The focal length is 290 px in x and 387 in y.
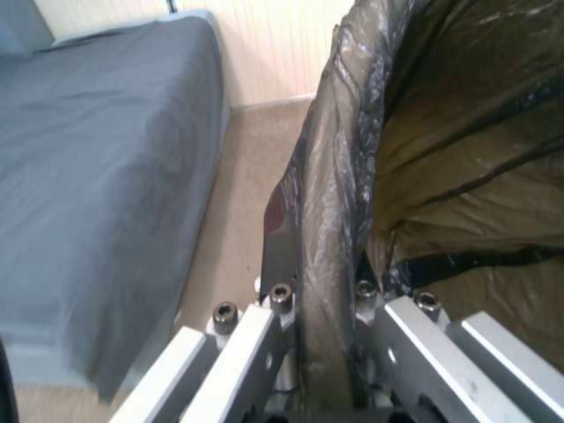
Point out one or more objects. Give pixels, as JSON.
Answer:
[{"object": "trash bin", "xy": [335, 176]}]

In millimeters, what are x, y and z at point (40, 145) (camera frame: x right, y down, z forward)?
(-446, -102, 529)

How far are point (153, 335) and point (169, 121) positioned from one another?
302 mm

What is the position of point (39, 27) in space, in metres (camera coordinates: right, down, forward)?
(-0.764, -0.455, 0.900)

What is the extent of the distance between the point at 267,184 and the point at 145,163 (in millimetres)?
399

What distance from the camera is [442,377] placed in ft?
0.220

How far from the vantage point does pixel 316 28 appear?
0.896m

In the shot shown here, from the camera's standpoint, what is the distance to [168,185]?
1.746ft

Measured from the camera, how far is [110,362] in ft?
1.238

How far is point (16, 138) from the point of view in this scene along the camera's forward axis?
0.559m

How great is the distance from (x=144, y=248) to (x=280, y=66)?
2.331 feet

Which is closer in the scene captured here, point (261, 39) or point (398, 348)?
point (398, 348)

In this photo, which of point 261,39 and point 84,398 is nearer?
point 84,398

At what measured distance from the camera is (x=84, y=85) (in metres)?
0.663

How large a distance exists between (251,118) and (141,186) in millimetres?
627

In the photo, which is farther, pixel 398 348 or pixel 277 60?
pixel 277 60

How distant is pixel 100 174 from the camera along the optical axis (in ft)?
1.470

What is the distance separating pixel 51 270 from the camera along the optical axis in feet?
1.149
